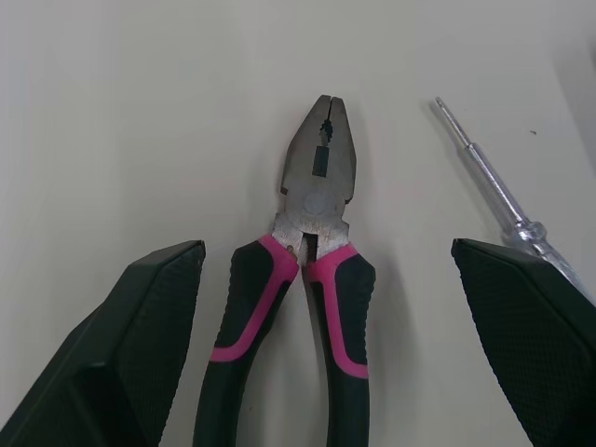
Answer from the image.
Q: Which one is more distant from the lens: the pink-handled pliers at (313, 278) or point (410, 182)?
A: My answer is point (410, 182).
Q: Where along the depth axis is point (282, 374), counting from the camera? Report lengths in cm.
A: I'd say 12 cm.
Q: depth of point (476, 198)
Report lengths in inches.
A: The camera is 6 in from point (476, 198).
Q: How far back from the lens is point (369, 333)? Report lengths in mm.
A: 123 mm or so.
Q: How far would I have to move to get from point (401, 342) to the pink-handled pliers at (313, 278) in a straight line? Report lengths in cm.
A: Approximately 4 cm.
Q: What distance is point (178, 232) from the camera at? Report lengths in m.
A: It's roughly 0.12 m from the lens.
